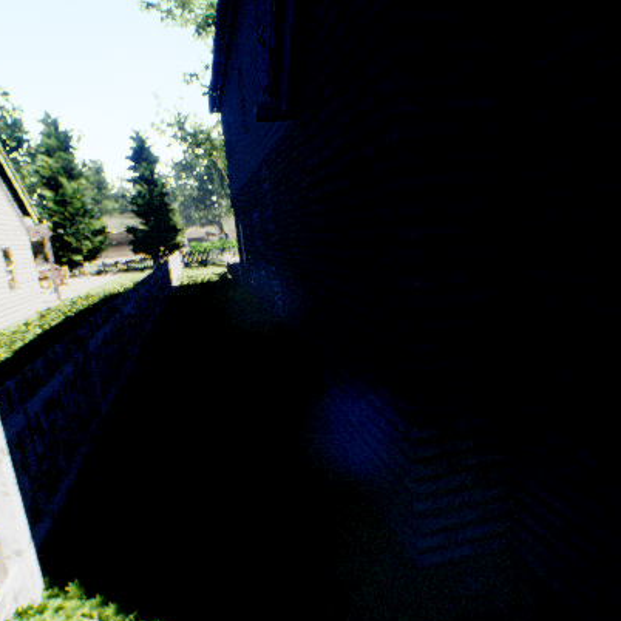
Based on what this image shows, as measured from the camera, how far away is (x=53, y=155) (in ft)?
142

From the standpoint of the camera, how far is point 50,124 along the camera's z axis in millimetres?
43340

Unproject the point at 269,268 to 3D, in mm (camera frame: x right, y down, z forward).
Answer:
(-971, -952, 11922)

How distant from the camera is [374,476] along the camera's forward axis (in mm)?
3416

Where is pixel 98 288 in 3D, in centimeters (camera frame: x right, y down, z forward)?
(-1257, -119, 2929)

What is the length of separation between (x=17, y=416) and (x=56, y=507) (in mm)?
897

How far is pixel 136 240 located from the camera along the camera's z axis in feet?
151

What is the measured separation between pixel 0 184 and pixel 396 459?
61.0 feet

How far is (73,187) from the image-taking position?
1777 inches

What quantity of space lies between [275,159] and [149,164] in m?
41.5

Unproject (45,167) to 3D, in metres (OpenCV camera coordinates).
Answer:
(-22.69, -12.01, 43.29)

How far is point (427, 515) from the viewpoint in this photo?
2750 millimetres

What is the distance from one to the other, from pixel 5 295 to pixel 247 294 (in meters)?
7.81

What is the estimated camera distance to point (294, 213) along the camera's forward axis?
8161mm

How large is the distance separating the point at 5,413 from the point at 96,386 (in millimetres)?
2261

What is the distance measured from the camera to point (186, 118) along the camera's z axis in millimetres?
63770

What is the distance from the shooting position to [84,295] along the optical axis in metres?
24.5

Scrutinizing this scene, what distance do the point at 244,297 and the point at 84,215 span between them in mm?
35352

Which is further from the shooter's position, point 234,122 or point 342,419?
point 234,122
